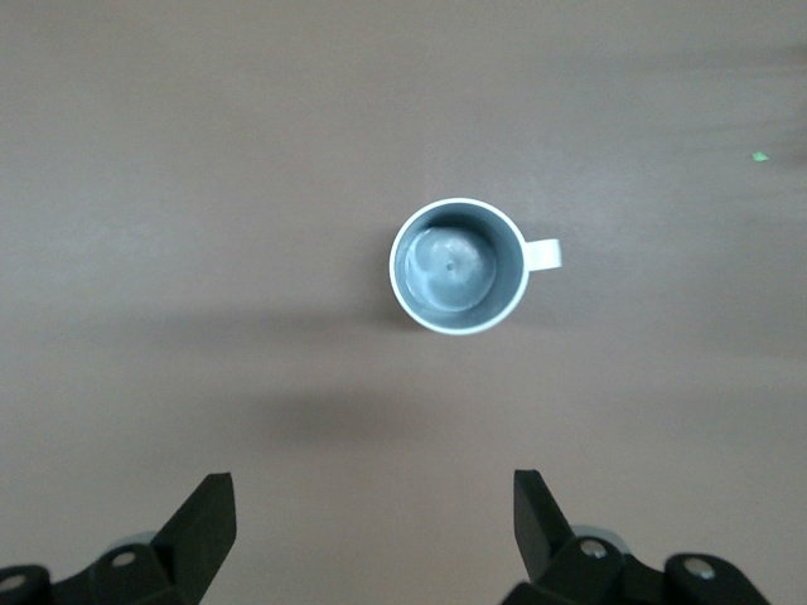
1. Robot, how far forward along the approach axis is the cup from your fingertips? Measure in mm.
216
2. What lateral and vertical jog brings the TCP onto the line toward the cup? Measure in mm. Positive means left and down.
[-56, -68]
